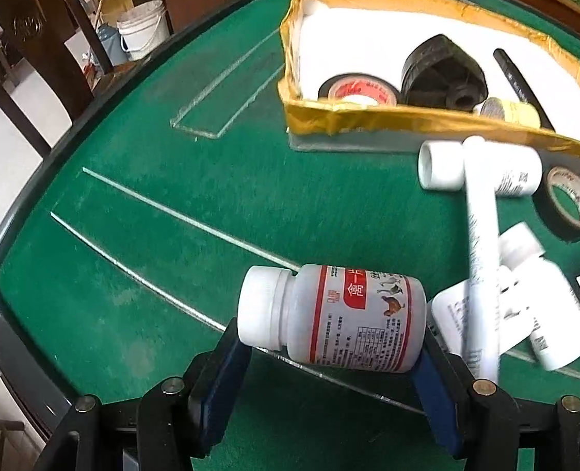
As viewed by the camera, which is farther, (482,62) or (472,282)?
(482,62)

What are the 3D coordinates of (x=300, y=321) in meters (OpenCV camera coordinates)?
(0.003, 0.026, 0.092)

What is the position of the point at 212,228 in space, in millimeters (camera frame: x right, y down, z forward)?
(-45, -4, 179)

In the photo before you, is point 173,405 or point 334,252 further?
point 334,252

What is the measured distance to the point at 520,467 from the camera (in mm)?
100

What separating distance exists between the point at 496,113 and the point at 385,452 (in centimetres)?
21.6

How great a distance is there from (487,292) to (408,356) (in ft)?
0.176

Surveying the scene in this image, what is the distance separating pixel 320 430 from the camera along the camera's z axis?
4.96 inches

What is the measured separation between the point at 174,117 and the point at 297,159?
113mm

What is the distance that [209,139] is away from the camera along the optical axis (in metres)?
0.213

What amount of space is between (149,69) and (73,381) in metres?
0.279

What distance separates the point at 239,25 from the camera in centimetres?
30.2

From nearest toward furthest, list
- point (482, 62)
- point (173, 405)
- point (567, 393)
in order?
point (173, 405)
point (567, 393)
point (482, 62)

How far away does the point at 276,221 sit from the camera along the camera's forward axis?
0.583ft

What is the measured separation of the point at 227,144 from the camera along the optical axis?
0.687 feet

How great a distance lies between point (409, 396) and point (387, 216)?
99mm

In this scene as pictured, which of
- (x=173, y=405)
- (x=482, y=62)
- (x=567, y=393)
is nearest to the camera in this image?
(x=173, y=405)

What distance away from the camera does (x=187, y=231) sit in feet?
0.588

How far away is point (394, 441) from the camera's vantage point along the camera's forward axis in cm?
12.0

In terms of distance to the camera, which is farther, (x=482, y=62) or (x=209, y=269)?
(x=482, y=62)

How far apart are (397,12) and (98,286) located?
0.347 m

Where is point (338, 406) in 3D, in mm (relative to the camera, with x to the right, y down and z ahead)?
(21, 80, 131)

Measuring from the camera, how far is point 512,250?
5.16 inches
